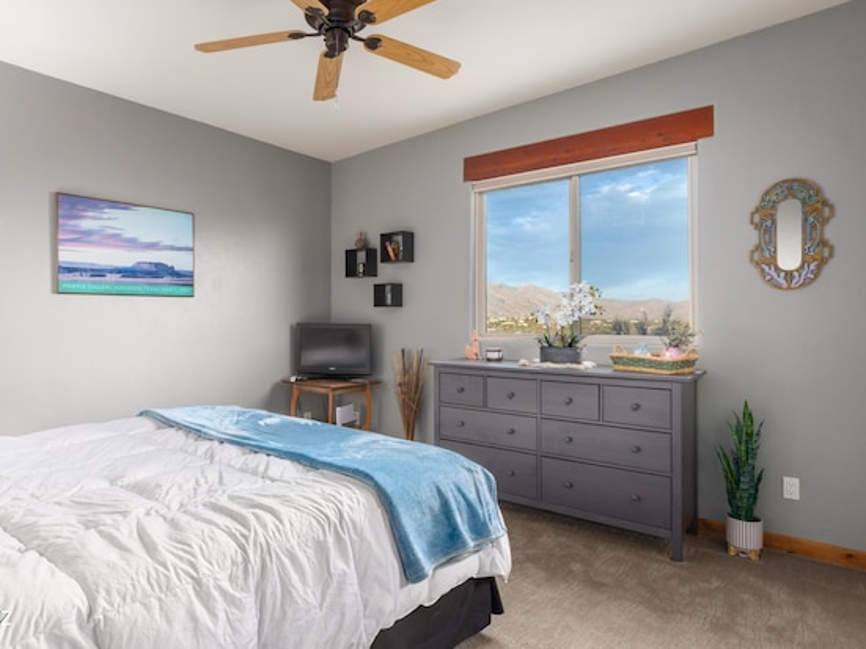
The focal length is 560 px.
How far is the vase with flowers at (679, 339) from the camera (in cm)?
296.5
